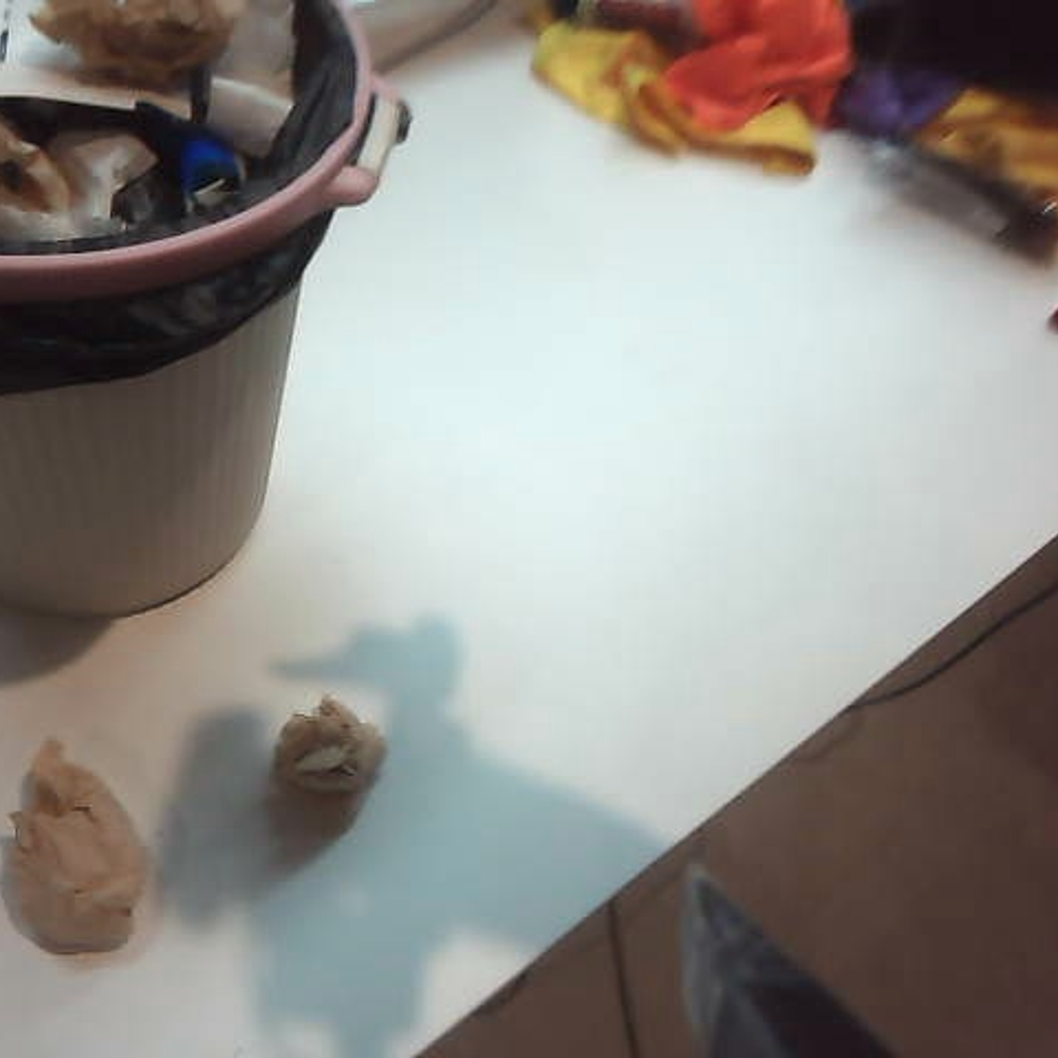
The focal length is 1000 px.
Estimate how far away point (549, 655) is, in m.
0.55
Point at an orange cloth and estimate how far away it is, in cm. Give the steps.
Position in the image: (768, 54)
Endpoints: (673, 65), (851, 65)
Apparent span = 851 − 673 = 178 px
Real span ≈ 15.4 cm
Depth = focal length × real span ÷ apparent span = 1000 × 15.4 ÷ 178 = 86.5 cm
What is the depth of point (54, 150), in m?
0.37
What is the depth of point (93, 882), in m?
0.42
